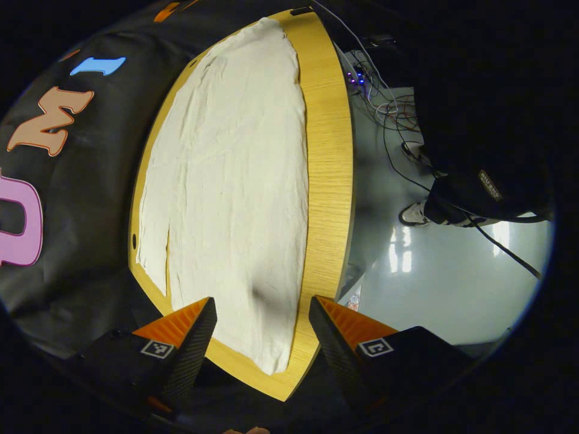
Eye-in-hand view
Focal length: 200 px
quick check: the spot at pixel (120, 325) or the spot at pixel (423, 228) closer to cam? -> The spot at pixel (120, 325).
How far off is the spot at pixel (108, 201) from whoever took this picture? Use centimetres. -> 43.6 cm.
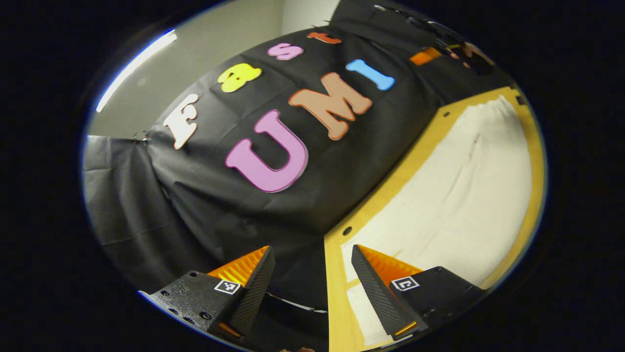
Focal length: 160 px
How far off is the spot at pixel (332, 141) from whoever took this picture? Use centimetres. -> 64.1 cm.
